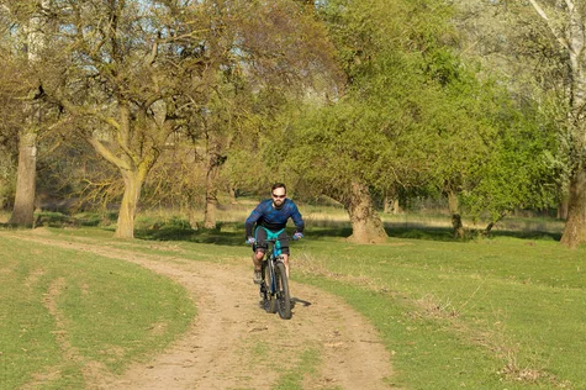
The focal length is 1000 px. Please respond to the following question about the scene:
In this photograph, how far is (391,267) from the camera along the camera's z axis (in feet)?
108

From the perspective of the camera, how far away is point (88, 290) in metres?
20.5

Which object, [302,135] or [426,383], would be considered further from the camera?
[302,135]

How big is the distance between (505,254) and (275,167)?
11126 millimetres

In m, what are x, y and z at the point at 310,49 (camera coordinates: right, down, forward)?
(0.74, -6.21, 42.79)

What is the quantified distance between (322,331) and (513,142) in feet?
127

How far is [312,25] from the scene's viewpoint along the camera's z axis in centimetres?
4451

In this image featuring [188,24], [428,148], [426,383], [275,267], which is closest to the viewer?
[426,383]

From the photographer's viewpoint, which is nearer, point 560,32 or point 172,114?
point 172,114

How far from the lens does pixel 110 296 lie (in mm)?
19778

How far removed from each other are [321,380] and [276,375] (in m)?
0.58

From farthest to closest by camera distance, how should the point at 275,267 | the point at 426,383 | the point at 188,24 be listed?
the point at 188,24 → the point at 275,267 → the point at 426,383

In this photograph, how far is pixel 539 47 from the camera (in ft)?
165

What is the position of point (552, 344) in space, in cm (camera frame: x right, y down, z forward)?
(409, 237, 1577)

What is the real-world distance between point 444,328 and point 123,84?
24188mm

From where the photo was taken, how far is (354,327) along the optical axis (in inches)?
654

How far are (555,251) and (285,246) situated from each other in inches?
1316

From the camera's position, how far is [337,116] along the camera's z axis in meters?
44.2

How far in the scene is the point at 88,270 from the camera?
80.4 feet

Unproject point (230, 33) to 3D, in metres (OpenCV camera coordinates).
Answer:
(-2.41, -6.15, 38.09)

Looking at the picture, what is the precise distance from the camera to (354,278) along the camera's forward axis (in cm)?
2501

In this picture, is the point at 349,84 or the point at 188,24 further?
the point at 349,84

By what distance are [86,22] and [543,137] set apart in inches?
1057
